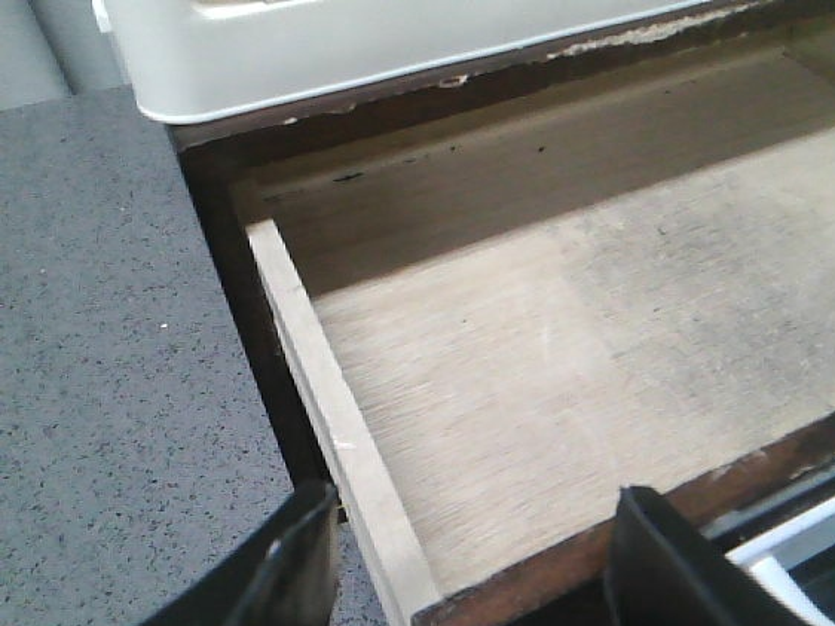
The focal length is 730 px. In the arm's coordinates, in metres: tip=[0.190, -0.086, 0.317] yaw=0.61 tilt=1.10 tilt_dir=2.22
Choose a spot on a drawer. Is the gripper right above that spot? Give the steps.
Drawer: pixel (661, 274)
Going straight down, the gripper lands at: (478, 604)
Error right in the image ≈ 0.071 m
Error up in the image ≈ 0.161 m
Image right, in the arm's axes = (cos(yaw), sin(yaw)) = (cos(0.61), sin(0.61)) = (0.820, 0.573)
Image up, in the arm's axes = (-sin(yaw), cos(yaw)) = (-0.573, 0.820)
Move = error right × image right + error up × image up = 0.071 × (0.820, 0.573) + 0.161 × (-0.573, 0.820) = (-0.034, 0.173) m
Goal = tip + move = (0.190, -0.086) + (-0.034, 0.173) = (0.156, 0.087) m
Distance to move = √((-0.034)² + 0.173²) = 0.176 m
Lined up (within 0.02 m)? 0.176 ≥ 0.02, so no
